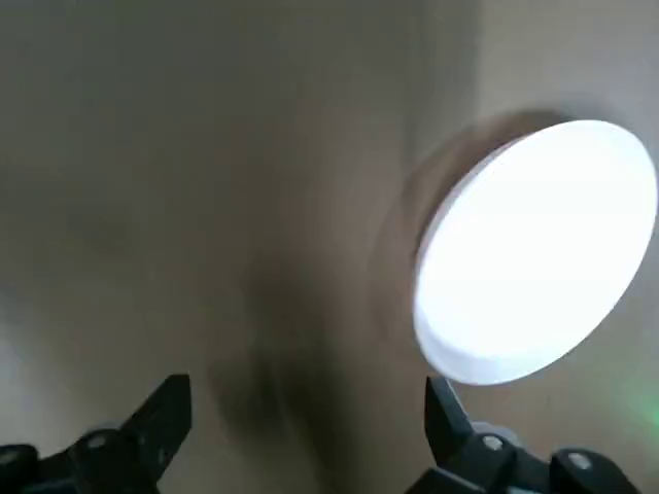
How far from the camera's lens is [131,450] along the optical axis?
0.335 feet

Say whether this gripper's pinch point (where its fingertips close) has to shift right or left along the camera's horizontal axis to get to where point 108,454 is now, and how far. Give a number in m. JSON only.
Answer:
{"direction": "left", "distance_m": 0.043}

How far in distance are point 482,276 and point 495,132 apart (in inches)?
3.61

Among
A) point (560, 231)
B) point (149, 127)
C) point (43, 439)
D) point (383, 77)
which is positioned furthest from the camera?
point (560, 231)

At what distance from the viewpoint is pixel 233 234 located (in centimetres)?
20.0

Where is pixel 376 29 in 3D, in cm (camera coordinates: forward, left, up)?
(18.1, -2.1, 10.2)

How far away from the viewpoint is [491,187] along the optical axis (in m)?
0.23

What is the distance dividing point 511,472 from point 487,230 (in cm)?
17.9

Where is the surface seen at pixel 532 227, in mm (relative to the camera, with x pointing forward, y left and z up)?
(256, -130, 16)

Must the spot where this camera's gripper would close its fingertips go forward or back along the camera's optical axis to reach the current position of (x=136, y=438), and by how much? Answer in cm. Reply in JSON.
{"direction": "back", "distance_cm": 4.9}

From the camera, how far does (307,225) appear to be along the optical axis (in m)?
0.21

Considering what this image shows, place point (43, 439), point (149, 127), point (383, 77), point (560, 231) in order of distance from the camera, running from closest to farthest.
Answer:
point (149, 127)
point (383, 77)
point (43, 439)
point (560, 231)

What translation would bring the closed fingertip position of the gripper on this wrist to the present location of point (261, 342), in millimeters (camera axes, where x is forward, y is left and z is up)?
(76, 33, -1)

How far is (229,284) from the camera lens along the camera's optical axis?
0.691 feet

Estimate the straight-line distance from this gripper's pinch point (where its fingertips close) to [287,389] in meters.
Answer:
0.11

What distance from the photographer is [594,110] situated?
23.9 cm

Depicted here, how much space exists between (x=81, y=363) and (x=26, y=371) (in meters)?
0.02

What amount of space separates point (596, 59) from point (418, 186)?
125 millimetres

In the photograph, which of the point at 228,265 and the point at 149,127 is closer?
the point at 149,127

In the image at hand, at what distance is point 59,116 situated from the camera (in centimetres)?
15.7

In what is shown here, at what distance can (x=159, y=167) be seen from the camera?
0.18 metres

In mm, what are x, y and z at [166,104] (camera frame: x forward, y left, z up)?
(167, 69, 62)

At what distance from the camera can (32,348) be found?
192mm

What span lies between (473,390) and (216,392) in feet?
0.65

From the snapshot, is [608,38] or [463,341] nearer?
[608,38]

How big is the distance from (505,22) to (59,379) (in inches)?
11.39

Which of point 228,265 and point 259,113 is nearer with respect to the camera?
point 259,113
